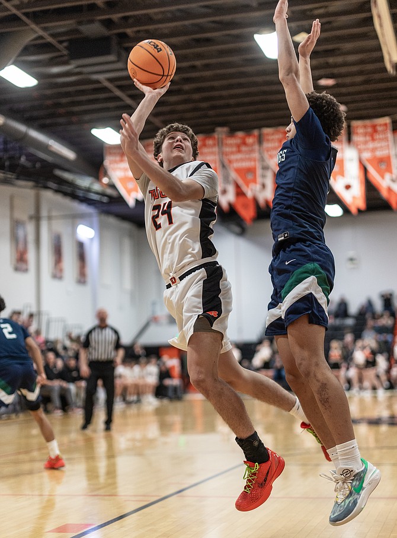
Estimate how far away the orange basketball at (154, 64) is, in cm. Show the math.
Endpoints: (152, 39), (152, 89)
Real size ≈ 30.5 cm
Apparent size = 89 - 39 = 50 px
Focal length ≈ 650 px
Distance from the camera = focal length * real size / apparent size = 650 * 30.5 / 50 = 396.5 cm
